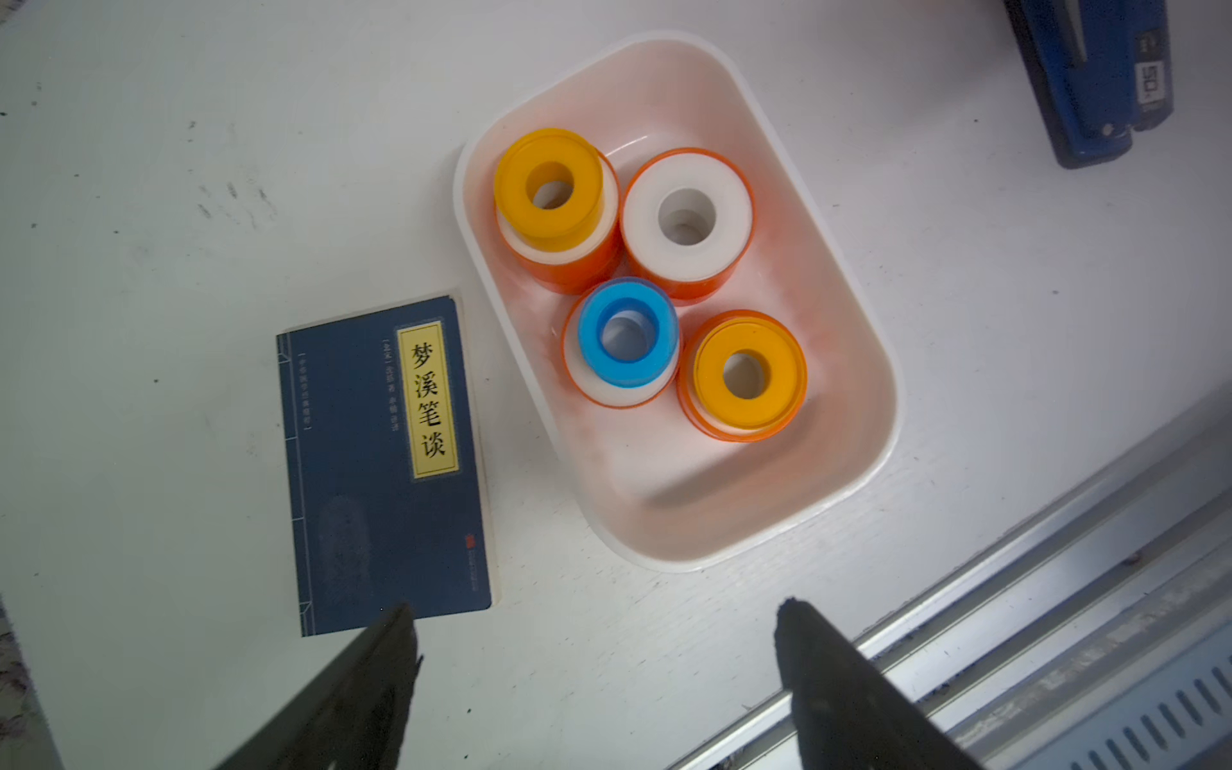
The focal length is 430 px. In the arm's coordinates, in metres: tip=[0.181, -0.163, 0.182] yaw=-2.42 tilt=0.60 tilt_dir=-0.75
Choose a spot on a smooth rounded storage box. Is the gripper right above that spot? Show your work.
Smooth rounded storage box: pixel (706, 496)
Spot straight below the gripper: (628, 506)
Gap right in the image ~ 0.047 m
Gap up in the image ~ 0.005 m
Image right, in the arm's axes = (cos(yaw), sin(yaw)) = (cos(-2.42), sin(-2.42)) = (-0.751, -0.661)
Image up, in the arm's axes = (-sin(yaw), cos(yaw)) = (0.661, -0.751)
Move = gap right * image right + gap up * image up = 0.047 * (-0.751, -0.661) + 0.005 * (0.661, -0.751) = (-0.032, -0.035) m
Goal = tip + move = (0.181, -0.163) + (-0.032, -0.035) = (0.149, -0.198) m
Distance to move = sqrt((-0.032)**2 + (-0.035)**2) = 0.047 m
Lined up (within 0.02 m)? 0.047 >= 0.02, so no
